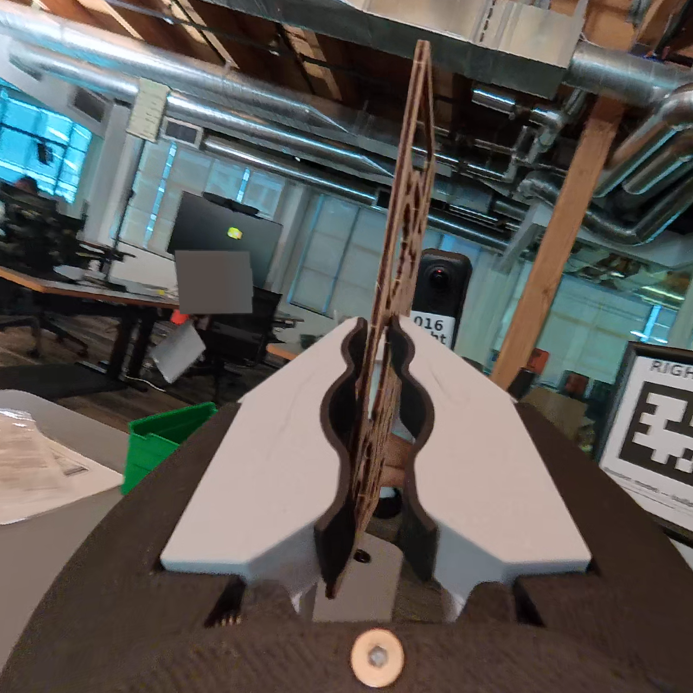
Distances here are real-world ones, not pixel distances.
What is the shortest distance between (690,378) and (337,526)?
859 mm

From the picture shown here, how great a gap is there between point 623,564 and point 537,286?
3.008 meters

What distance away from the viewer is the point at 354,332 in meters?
0.121

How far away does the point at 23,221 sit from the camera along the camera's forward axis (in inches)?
92.61

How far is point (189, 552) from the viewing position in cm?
6.6

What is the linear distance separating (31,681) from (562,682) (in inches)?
2.41

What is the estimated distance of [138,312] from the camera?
2899mm

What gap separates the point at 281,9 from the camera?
272.7 centimetres

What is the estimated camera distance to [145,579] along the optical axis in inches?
2.50

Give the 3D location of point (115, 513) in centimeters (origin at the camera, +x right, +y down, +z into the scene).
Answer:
(-3.7, 2.7, 7.4)

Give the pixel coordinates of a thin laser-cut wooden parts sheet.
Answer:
(402,290)

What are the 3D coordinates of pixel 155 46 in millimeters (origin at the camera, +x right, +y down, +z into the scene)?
(-2073, -3315, 5232)

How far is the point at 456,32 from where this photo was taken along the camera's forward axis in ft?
7.675

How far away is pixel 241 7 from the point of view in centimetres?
286.2
